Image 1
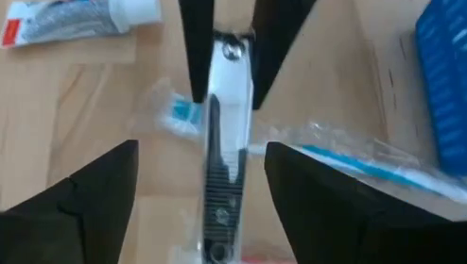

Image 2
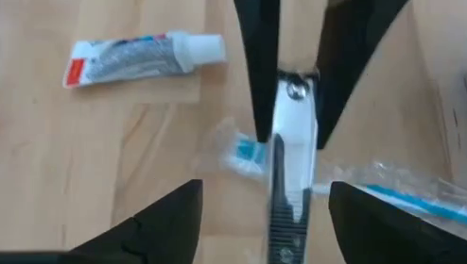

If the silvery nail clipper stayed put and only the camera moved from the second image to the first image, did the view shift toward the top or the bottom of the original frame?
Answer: The bottom.
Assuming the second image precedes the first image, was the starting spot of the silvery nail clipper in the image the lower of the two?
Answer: Yes.
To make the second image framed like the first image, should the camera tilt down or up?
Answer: Down.
